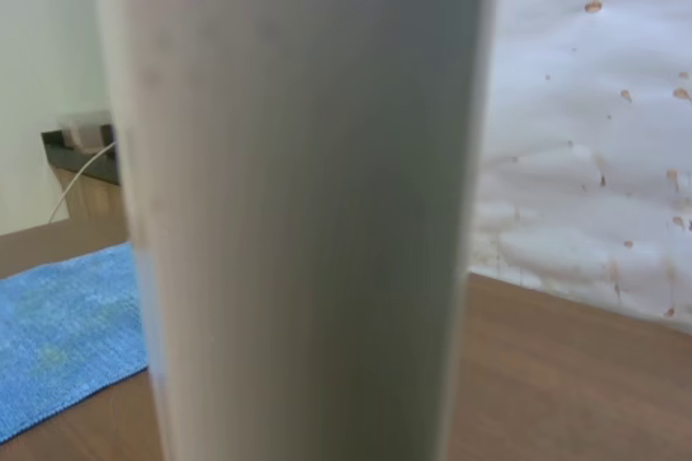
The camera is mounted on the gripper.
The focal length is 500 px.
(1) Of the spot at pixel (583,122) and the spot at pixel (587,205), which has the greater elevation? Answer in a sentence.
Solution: The one that's higher is the spot at pixel (583,122).
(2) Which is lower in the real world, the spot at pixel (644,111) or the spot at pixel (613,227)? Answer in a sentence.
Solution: The one that's lower is the spot at pixel (613,227).
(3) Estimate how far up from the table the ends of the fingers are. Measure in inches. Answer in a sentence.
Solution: The fingertips are 6.0 inches off the table.
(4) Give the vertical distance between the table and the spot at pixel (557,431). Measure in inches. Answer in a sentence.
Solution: Measured up from the table, the spot at pixel (557,431) is at 0.0 inches.
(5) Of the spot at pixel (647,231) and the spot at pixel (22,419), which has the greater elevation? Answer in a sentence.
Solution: The one that's higher is the spot at pixel (647,231).
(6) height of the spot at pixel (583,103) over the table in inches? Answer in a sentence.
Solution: Relative to the table, the height of the spot at pixel (583,103) is 6.6 inches.
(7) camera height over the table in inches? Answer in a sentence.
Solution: The lens's height over the table is 8.7 inches.
